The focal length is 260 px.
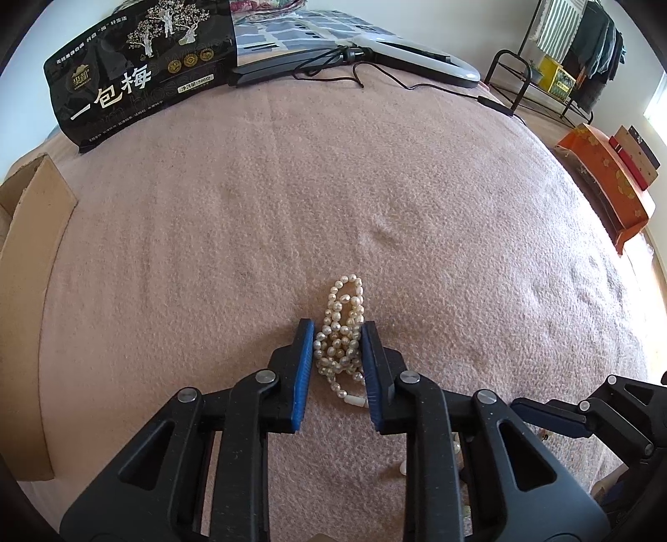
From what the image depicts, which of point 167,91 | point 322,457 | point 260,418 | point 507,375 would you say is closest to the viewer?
point 260,418

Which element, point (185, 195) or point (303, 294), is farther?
point (185, 195)

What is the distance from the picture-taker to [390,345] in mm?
119

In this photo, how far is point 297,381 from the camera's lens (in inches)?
3.05

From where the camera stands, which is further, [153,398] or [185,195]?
[185,195]

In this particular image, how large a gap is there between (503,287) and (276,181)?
167 millimetres

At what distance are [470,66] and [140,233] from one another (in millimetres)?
606

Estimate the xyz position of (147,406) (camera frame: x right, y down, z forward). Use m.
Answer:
(-0.095, 0.073, 0.089)

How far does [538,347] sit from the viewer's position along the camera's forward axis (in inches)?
4.88

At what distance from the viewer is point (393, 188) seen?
0.17 m

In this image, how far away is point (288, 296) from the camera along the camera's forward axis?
0.416 ft

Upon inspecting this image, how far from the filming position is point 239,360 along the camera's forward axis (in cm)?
10.9

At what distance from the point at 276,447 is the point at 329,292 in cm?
8.2

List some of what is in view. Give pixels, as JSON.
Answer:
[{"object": "bunched pearl necklace", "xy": [342, 333]}]

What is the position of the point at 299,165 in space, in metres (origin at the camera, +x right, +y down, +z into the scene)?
(-0.025, -0.069, 0.173)

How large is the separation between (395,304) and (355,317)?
0.95 inches

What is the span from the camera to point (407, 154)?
0.630 ft

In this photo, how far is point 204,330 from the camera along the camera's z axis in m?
0.11
